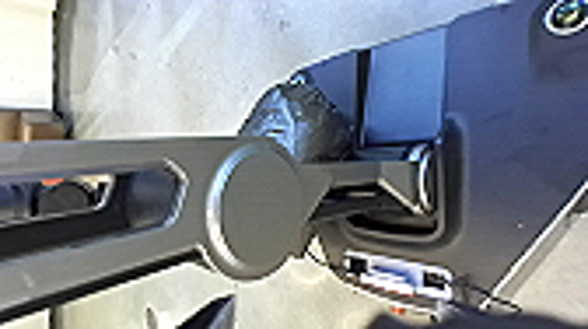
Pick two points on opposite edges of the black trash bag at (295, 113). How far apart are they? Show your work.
Physical size ≈ 18.9 cm
Opposite edges: (260, 99), (351, 136)
Apparent size = sqrt((351 - 260)^2 + (136 - 99)^2) = 98 px
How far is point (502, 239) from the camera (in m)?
0.495
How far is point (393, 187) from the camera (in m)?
0.488
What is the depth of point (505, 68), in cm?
50.7
